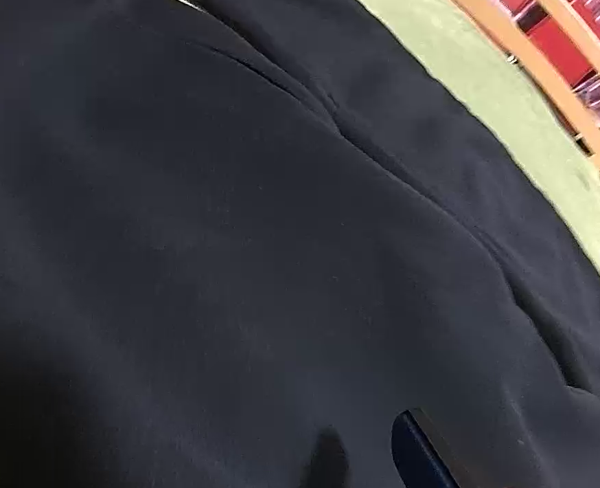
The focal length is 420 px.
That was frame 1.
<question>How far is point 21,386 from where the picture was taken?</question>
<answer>0.070 m.</answer>
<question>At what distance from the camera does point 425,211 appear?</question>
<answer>0.171 m.</answer>
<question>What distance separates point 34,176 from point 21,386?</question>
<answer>0.058 m.</answer>
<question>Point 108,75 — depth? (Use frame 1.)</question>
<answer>0.130 m.</answer>
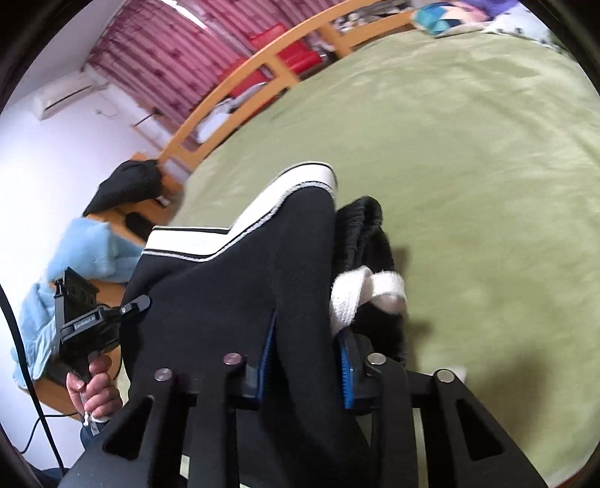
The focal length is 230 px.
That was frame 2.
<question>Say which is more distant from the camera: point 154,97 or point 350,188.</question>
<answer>Point 154,97.</answer>
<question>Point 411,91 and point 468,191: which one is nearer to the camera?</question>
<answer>Point 468,191.</answer>
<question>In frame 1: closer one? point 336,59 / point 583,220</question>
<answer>Point 336,59.</answer>
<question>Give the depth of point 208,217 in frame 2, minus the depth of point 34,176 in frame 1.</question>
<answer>0.490 m.</answer>
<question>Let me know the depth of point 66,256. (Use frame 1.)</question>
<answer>0.092 m.</answer>
